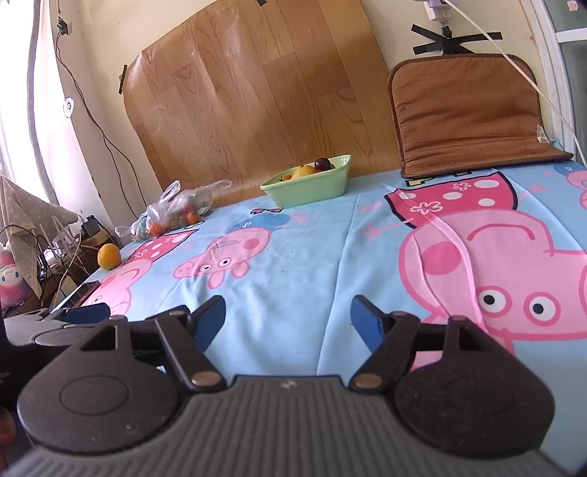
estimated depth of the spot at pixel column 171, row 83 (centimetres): 61.9
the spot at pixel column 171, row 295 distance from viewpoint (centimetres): 33.6
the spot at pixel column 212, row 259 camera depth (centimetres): 39.1
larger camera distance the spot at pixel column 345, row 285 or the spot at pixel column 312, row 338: spot at pixel column 345, row 285
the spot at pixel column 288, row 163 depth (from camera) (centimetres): 65.0
